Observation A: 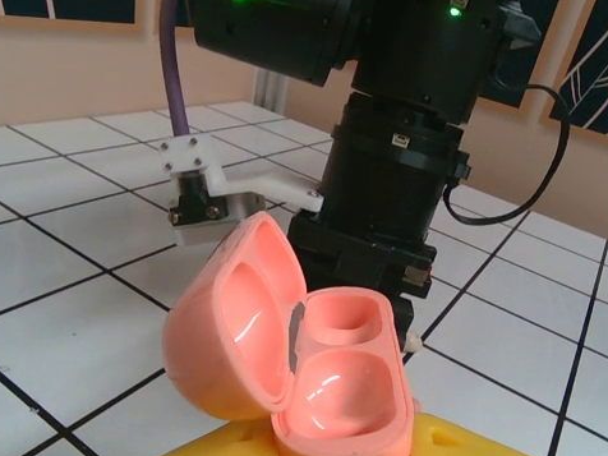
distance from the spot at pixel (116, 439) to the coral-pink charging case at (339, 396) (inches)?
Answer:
7.7
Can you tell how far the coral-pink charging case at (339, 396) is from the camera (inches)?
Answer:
3.2
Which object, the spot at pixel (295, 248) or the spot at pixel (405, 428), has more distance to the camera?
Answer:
spot at pixel (295, 248)
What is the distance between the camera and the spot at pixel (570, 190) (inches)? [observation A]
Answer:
26.7
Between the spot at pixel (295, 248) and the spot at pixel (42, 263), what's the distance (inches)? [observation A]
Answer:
8.8
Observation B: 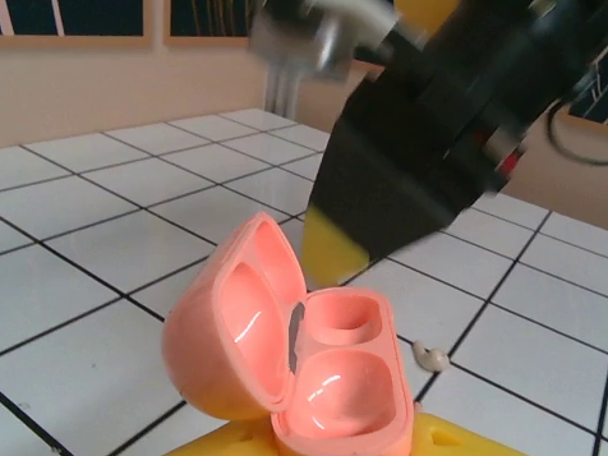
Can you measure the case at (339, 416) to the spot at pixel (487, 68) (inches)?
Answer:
6.1
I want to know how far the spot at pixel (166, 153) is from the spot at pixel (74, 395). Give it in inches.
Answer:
15.2
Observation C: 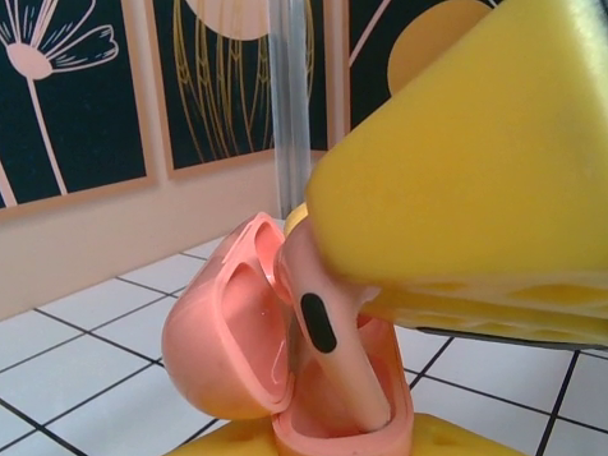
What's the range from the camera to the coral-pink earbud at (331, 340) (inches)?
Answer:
2.5
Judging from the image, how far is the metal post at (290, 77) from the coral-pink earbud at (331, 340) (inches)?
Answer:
31.0
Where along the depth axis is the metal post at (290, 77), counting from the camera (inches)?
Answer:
31.8
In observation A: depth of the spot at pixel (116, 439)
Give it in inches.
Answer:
9.3
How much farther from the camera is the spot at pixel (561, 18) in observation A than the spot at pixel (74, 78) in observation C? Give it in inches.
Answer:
3.5
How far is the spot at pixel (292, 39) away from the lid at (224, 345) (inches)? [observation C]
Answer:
31.0
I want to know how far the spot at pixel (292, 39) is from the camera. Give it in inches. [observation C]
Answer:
31.2
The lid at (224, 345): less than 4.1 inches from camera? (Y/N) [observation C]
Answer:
Y
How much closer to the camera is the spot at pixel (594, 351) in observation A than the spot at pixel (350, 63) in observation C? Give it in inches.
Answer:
15.3
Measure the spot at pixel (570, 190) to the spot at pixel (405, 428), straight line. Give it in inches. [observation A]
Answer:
27.9
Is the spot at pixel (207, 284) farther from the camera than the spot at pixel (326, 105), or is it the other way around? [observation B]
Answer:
spot at pixel (326, 105)
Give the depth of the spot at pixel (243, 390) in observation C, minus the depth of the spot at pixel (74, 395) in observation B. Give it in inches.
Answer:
-7.8
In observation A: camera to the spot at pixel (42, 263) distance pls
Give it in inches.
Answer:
13.9
